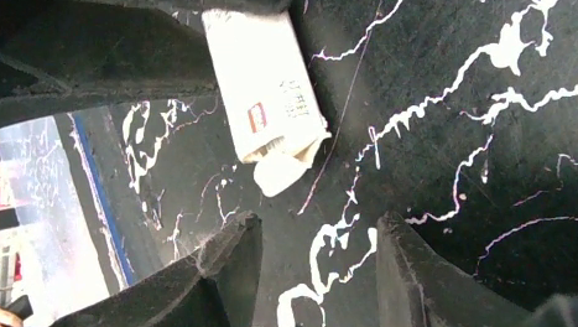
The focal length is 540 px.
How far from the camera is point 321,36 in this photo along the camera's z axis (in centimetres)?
16.3

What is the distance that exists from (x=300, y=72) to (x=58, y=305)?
57.1 centimetres

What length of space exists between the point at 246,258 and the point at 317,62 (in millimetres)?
69

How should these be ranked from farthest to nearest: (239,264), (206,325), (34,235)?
(34,235), (239,264), (206,325)

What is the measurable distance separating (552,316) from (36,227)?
70.9 centimetres

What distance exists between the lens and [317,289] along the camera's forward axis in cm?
18.8

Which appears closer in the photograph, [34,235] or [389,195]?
[389,195]

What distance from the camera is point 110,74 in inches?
7.02

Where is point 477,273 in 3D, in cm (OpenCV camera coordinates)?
(4.6, 2.7, 12.9)

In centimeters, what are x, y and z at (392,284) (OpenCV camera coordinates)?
(2.0, 2.3, 10.3)

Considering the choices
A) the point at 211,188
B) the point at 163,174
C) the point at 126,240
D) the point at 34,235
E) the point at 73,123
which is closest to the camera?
the point at 211,188

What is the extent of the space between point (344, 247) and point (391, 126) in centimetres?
4.6

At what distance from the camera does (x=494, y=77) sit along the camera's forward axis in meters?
0.116

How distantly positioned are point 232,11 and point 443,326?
0.116 meters

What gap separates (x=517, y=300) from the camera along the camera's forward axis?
0.120 meters

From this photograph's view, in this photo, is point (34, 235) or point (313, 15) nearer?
point (313, 15)

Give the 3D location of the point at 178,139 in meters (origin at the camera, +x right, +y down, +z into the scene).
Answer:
(-0.052, -0.012, 0.266)

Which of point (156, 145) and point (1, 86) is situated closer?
point (1, 86)

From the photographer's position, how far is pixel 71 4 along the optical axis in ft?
0.605

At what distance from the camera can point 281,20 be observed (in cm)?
16.7

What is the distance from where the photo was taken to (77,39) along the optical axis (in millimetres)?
180

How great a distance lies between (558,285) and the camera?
0.111 meters

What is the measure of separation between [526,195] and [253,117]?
8.3 cm
